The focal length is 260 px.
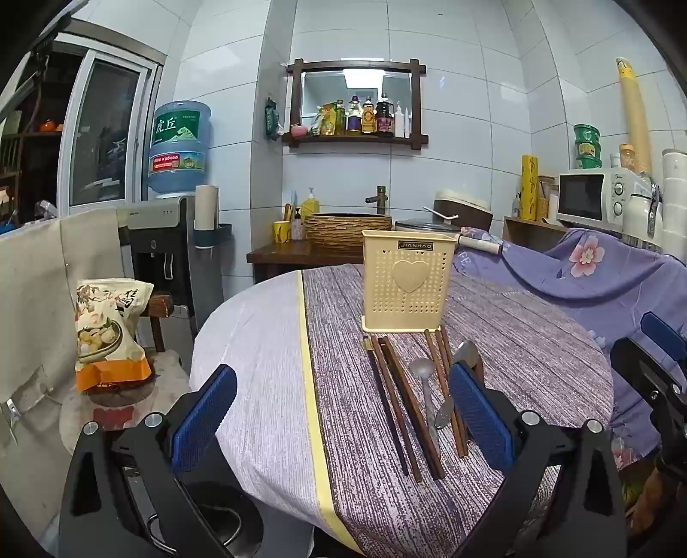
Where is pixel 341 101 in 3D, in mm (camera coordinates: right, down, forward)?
(-9, -989, 1131)

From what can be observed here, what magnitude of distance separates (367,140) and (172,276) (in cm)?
112.2

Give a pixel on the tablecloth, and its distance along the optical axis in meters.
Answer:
[258,365], 0.323 meters

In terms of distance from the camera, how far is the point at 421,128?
1.201 metres

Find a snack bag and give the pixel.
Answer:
[110, 326]

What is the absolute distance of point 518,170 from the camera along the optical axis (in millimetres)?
1193

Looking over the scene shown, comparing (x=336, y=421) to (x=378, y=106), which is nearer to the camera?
(x=336, y=421)

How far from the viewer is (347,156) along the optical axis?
1.292 meters

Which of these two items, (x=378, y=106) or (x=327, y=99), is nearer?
(x=378, y=106)

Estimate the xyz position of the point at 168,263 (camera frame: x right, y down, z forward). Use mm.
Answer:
(-677, -100, 854)

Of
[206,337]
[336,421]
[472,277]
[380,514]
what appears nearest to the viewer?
[380,514]

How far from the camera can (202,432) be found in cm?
7.2

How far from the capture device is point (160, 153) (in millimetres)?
731

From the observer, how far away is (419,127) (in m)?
1.171

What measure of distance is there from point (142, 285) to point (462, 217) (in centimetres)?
123.0

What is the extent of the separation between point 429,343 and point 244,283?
96.8cm

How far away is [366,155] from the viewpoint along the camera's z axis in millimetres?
1282

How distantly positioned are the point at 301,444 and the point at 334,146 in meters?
1.410

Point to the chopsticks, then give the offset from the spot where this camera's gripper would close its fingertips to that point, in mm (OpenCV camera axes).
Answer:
(397, 409), offset (57, 91, 120)

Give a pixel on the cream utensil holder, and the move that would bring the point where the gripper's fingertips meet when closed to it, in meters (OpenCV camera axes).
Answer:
[408, 286], offset (0.099, -0.039, 0.262)

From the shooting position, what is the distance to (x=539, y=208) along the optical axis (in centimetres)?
105.9
